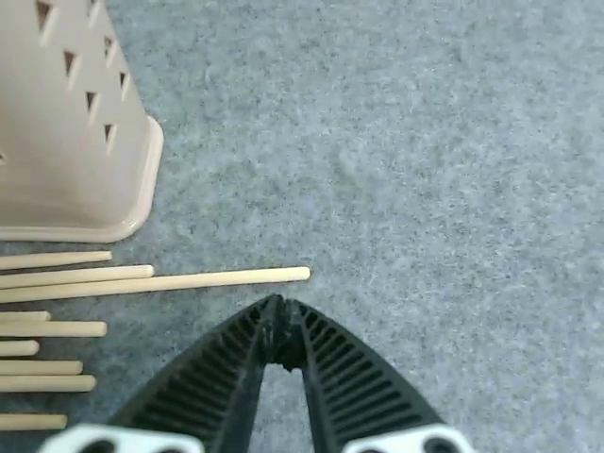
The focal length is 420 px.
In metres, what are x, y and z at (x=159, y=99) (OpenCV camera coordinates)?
(-0.081, -0.067, 0.226)

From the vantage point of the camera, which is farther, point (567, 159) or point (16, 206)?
point (567, 159)

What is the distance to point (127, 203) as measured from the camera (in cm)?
18.1

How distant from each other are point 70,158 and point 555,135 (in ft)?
0.756

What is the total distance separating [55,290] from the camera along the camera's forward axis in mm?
171

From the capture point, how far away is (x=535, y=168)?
0.717ft

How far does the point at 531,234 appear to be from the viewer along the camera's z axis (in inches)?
7.83

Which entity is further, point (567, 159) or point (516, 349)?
point (567, 159)

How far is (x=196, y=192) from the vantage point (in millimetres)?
199

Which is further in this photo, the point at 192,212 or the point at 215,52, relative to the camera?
the point at 215,52

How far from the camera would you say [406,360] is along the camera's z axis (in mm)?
169

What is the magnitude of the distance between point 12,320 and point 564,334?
0.221 m

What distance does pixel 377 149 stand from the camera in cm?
21.8

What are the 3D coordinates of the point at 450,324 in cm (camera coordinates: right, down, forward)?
(5.7, 4.0, 17.7)

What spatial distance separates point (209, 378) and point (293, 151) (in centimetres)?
14.2

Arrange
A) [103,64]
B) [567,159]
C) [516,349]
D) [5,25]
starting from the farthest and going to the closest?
[567,159]
[516,349]
[103,64]
[5,25]

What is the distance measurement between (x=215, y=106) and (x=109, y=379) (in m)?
0.140

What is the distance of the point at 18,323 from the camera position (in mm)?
164

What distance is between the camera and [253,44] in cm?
25.0

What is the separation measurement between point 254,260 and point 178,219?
40 mm

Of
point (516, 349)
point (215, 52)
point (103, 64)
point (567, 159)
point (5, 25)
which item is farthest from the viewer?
point (215, 52)

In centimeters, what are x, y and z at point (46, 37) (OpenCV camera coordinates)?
(-7.2, -5.1, 11.4)

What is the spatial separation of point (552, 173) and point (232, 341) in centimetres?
18.9
